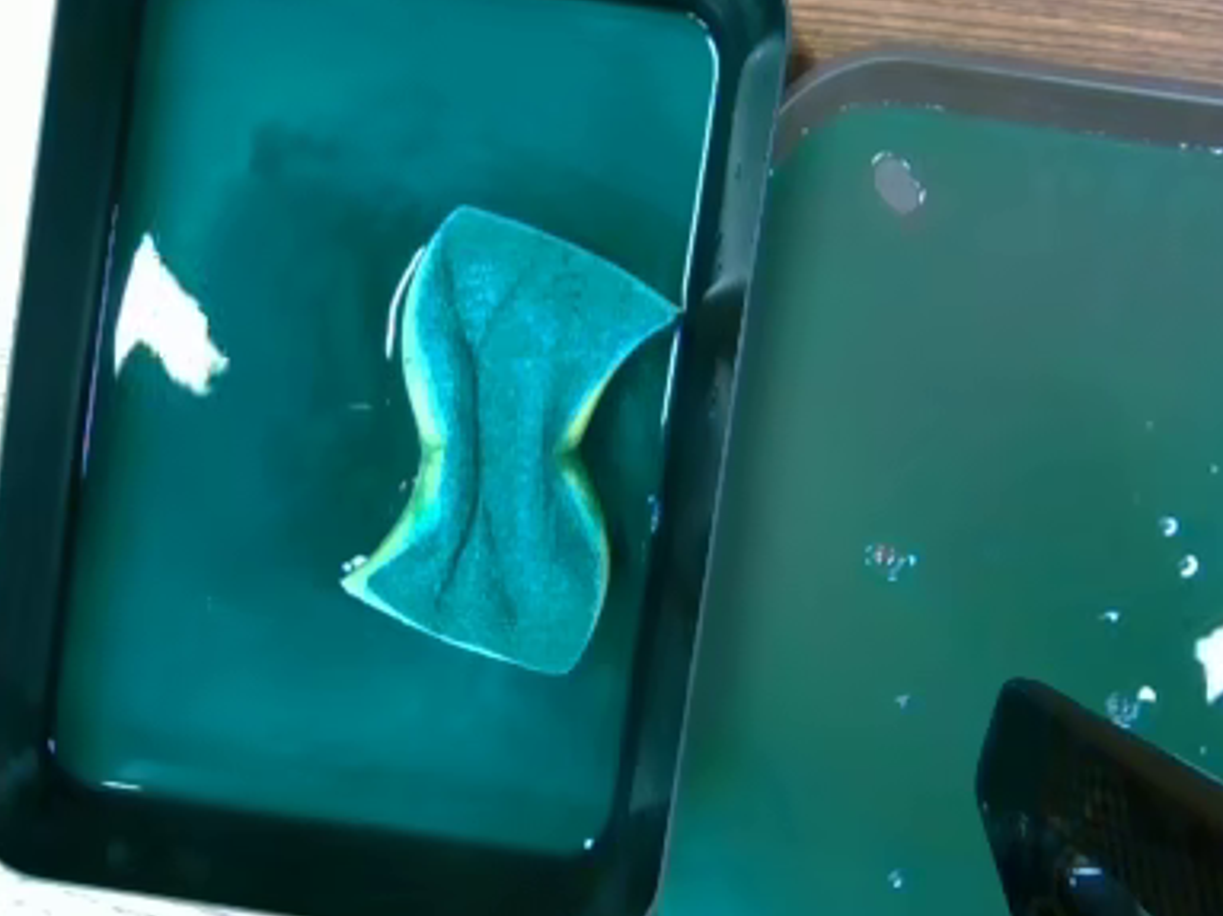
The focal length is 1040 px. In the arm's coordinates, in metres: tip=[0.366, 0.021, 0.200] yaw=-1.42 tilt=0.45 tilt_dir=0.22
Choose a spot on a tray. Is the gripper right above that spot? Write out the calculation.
Tray: at (362, 55)
Going straight down, the gripper lands at: (487, 495)
Gap right in the picture: about -0.038 m
Gap up in the picture: about 0.123 m
Picture right, in the arm's axes = (cos(yaw), sin(yaw)) = (cos(-1.42), sin(-1.42)) = (0.150, -0.989)
Picture up, in the arm's axes = (-sin(yaw), cos(yaw)) = (0.989, 0.150)
Move = gap right * picture right + gap up * picture up = -0.038 * (0.150, -0.989) + 0.123 * (0.989, 0.150) = (0.116, 0.056) m
New position = tip + move = (0.366, 0.021) + (0.116, 0.056) = (0.482, 0.077) m
Distance to move = sqrt(0.116^2 + 0.056^2) = 0.129 m
Lined up (within 0.02 m)? 0.129 >= 0.02, so no
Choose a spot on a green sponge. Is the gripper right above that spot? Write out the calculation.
Green sponge: at (525, 317)
Going straight down, the gripper lands at: (487, 495)
Gap right in the picture: about 0.009 m
Gap up in the picture: about 0.046 m
Picture right, in the arm's axes = (cos(yaw), sin(yaw)) = (cos(-1.42), sin(-1.42)) = (0.150, -0.989)
Picture up, in the arm's axes = (-sin(yaw), cos(yaw)) = (0.989, 0.150)
Move = gap right * picture right + gap up * picture up = 0.009 * (0.150, -0.989) + 0.046 * (0.989, 0.150) = (0.047, -0.002) m
New position = tip + move = (0.366, 0.021) + (0.047, -0.002) = (0.413, 0.019) m
Distance to move = sqrt(0.047^2 + (-0.002)^2) = 0.047 m
Lined up (within 0.02 m)? 0.047 >= 0.02, so no
